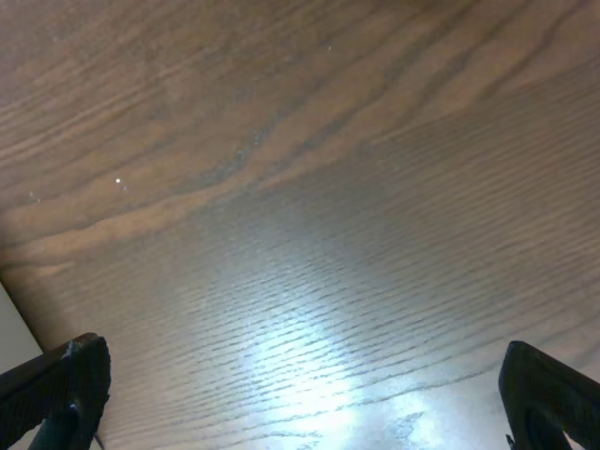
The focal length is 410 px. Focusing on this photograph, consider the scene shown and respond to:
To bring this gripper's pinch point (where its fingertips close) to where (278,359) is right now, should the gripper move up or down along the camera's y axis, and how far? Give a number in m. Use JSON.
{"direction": "down", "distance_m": 0.058}

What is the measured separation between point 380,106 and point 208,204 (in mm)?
122

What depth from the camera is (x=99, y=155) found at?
262 millimetres

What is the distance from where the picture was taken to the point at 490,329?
257 millimetres

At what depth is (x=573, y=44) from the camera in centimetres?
21.7

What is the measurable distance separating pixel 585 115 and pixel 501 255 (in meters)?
0.091

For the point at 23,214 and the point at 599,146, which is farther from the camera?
the point at 23,214

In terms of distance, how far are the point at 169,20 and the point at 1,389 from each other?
0.745 feet

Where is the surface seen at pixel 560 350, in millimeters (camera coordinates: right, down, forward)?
(165, 80, 255)

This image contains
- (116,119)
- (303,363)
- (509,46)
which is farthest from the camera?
(303,363)

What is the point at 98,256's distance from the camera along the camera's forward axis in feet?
0.911

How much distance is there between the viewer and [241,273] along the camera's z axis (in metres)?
0.268

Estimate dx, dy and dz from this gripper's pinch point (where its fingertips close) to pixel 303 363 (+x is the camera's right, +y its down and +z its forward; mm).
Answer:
(2, 60, 182)

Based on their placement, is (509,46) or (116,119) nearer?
(509,46)

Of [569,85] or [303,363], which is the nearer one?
[569,85]

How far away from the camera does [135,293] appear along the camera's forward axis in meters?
0.281

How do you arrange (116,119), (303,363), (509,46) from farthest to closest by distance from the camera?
(303,363)
(116,119)
(509,46)

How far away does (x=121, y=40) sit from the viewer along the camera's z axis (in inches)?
9.62

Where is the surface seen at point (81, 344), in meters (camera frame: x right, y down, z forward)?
(-0.048, 0.026, 0.088)

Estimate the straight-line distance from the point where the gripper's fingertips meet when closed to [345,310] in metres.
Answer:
0.175

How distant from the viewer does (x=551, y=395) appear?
2.94 inches

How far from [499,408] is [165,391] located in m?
0.232

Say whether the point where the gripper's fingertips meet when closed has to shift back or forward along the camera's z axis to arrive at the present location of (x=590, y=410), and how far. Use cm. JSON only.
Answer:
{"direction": "back", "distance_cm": 2.9}

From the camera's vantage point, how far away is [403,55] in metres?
0.228

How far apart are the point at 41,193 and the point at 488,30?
295 mm

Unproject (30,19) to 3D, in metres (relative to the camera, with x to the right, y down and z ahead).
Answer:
(-0.167, -0.127, 0.248)

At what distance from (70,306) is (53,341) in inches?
1.32
